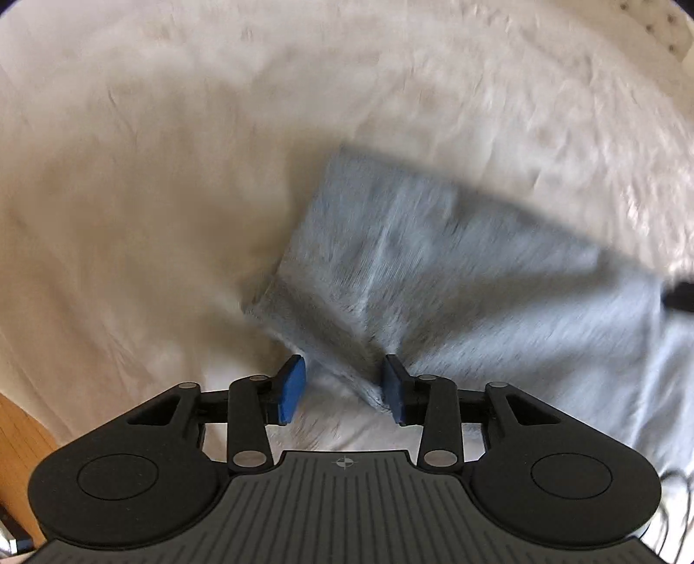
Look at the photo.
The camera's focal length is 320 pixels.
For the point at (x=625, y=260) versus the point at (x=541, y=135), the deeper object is the point at (x=541, y=135).
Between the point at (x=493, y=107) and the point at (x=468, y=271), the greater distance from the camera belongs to the point at (x=493, y=107).
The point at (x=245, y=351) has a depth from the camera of 5.9 inches.
